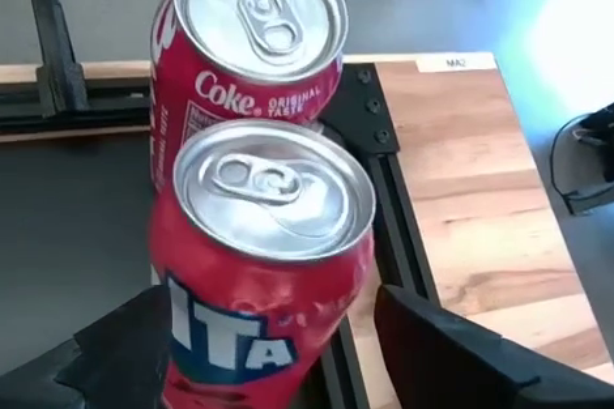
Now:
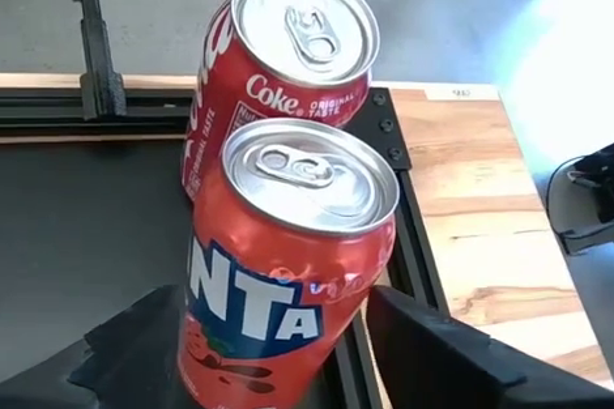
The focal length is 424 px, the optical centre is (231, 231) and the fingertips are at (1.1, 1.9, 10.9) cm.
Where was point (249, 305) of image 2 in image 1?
[213, 337]
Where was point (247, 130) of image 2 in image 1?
[199, 139]
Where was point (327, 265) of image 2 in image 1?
[294, 296]
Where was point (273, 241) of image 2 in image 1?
[233, 273]
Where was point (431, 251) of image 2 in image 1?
[421, 238]
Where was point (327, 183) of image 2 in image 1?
[294, 197]
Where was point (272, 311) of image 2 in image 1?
[238, 343]
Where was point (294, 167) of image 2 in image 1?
[256, 181]
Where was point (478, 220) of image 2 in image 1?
[473, 201]
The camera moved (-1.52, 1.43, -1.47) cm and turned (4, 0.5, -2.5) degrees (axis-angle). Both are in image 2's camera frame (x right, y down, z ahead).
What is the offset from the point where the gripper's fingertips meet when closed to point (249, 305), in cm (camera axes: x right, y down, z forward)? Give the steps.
Same point in image 1: (213, 337)
Lens distortion: small
Corrected for the turn = (213, 337) rotated by (-4, -0.5, 2.5) degrees = (204, 368)
Disparity in y = 368 - 305 = 63 px
Pixels from centre = 368 - 231 = 137 px
Depth = (focal length · move down - pixels from centre · move ahead) / disparity = (424 · 1.43 - 137 · (-1.47)) / 63 = (606.32 - (-201.39)) / 63 = 807.71 / 63 = 12.8 cm
Right of the camera = (x - centre x) · depth / focal length = (249 - 231) · 12.8 / 424 = 0.5 cm
Down from the camera = (y - centre y) · depth / focal length = (305 - 231) · 12.8 / 424 = 2.2 cm
Offset = (right, down, depth) - fingertips = (0.5, 2.2, 12.8) - (1.1, 1.9, 10.9) = (-0.6, 0.3, 1.9) cm
Between the fingers? no
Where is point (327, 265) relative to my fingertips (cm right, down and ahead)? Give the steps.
Same point in image 1: (294, 296)
Lens distortion: small
Corrected for the turn = (294, 296) rotated by (-4, -0.5, 2.5) degrees = (287, 329)
Disparity in y = 329 - 265 = 64 px
Pixels from centre = 329 - 231 = 98 px
Depth = (focal length · move down - pixels from centre · move ahead) / disparity = (424 · 1.43 - 98 · (-1.47)) / 64 = (606.32 - (-144.06)) / 64 = 750.38 / 64 = 11.7 cm
Right of the camera = (x - centre x) · depth / focal length = (327 - 231) · 11.7 / 424 = 2.6 cm
Down from the camera = (y - centre y) · depth / focal length = (265 - 231) · 11.7 / 424 = 0.9 cm
Offset = (right, down, depth) - fingertips = (2.6, 0.9, 11.7) - (1.1, 1.9, 10.9) = (1.5, -1.0, 0.8) cm
Between the fingers? maybe
